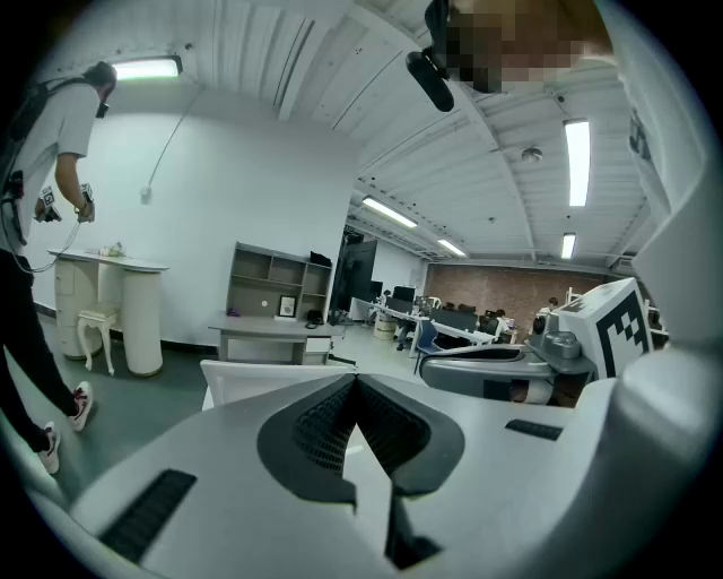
Query: How far is pixel (442,377) from me, looking through this camera (centimetres)? Reply in plain English.
Result: About 11 cm.
Query: camera to the grey desk near (267,331) distance pls
Give it in centimetres. Reply in plain English.
Result: Estimated at 111 cm.
Query: How far would I have to move to get from the grey desk near (267,331) to pixel (407,260) in a straight line (centimetres)? Reply in plain English.
Result: About 454 cm apart.
Query: Find the distance between pixel (273,191) and the camera. Give it in centimetres. Reply in plain English.
Result: Roughly 136 cm.
Query: Depth of pixel (366,221) from the viewer (centimetres)? Reply in plain English.
Result: Close to 399 cm.
Query: I want to know how far pixel (273,191) is from pixel (366,221). Give it in centimetres. Reply in plain English.
Result: roughly 291 cm
